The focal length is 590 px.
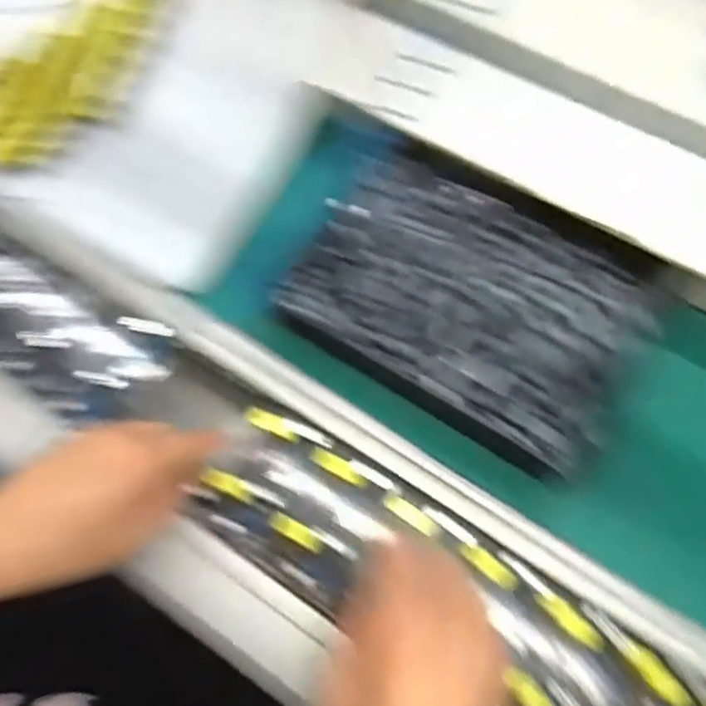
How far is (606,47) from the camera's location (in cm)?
68.6

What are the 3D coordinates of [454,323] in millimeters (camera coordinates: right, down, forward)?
(66, -19, 383)

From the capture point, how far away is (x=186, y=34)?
0.444 m

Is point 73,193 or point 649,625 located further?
point 73,193

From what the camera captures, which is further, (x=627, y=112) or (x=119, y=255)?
(x=627, y=112)

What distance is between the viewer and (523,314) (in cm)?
38.9

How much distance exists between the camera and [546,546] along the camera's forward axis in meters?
0.349

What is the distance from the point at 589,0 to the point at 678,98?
0.156 meters

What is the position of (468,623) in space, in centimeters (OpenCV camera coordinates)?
(5.4, 12.5, 27.2)

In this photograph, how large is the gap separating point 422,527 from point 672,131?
0.537 meters

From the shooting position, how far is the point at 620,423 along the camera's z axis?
0.359 m

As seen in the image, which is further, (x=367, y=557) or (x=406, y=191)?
(x=406, y=191)

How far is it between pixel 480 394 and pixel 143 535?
0.213 metres

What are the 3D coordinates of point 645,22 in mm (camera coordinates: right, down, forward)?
(329, -371, 661)

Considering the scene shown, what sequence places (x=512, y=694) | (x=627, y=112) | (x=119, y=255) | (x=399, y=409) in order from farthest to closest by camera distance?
(x=627, y=112)
(x=119, y=255)
(x=399, y=409)
(x=512, y=694)

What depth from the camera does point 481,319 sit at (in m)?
0.385

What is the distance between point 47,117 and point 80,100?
2.9cm

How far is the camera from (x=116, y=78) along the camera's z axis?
44.9 centimetres

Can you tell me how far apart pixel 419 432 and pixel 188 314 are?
17.7 cm

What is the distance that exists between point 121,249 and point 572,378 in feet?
1.071

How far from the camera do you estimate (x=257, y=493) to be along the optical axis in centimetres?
36.0

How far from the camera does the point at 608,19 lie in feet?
2.234

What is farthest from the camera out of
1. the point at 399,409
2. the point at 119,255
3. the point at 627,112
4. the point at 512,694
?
the point at 627,112
